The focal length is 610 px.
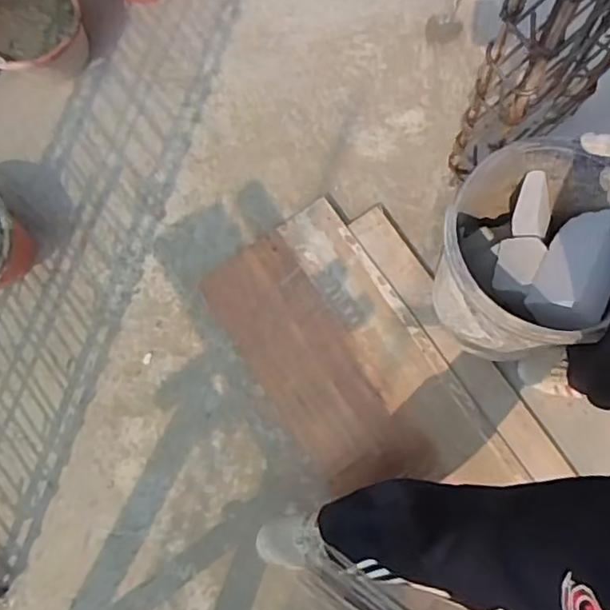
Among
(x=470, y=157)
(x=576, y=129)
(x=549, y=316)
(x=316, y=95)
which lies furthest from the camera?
(x=316, y=95)

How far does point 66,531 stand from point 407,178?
98.5 centimetres

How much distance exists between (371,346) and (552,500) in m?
0.555

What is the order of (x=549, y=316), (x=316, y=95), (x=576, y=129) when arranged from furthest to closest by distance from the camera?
(x=316, y=95), (x=576, y=129), (x=549, y=316)

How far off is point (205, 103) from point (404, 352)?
71.1 centimetres

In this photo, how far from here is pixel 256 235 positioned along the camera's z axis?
1297 millimetres

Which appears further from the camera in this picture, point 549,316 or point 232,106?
point 232,106

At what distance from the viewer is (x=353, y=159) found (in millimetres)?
1301

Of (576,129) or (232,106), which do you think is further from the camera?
(232,106)

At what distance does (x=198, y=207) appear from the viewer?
4.372ft

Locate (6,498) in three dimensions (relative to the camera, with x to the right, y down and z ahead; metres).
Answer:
(-0.578, 0.375, 1.280)

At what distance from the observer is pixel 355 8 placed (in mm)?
1342

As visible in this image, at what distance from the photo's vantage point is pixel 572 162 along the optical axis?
895 millimetres

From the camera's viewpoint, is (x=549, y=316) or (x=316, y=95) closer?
(x=549, y=316)

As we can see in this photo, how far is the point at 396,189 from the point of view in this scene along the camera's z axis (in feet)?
4.195

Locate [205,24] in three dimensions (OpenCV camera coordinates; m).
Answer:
(-0.222, -0.654, 1.394)

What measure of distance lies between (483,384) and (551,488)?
1.493 feet

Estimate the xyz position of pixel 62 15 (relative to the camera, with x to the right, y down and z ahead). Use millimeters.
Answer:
(-499, -610, 1288)

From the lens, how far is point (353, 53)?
1330 mm

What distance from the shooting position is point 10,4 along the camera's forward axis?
1.296 meters

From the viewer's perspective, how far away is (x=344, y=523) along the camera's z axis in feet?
3.223

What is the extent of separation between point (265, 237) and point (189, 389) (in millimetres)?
350

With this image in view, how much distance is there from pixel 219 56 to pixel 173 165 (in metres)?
0.277
